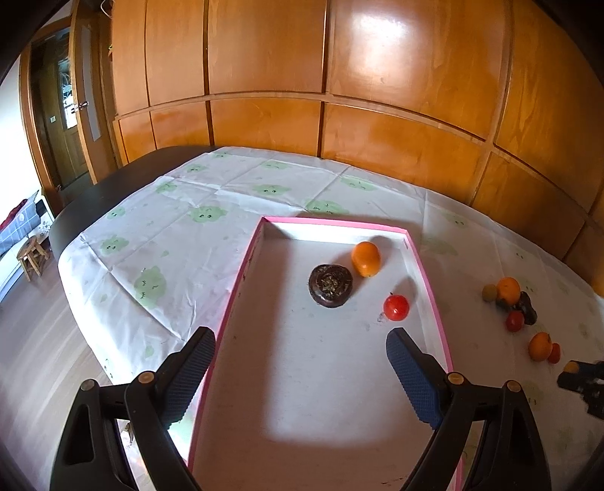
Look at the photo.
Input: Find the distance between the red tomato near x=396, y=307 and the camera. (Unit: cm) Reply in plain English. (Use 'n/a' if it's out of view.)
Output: Roughly 19.8 cm from the viewpoint.
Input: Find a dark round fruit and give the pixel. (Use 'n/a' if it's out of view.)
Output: x=330, y=285
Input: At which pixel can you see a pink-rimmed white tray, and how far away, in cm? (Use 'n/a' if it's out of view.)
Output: x=242, y=272, 21.7 cm
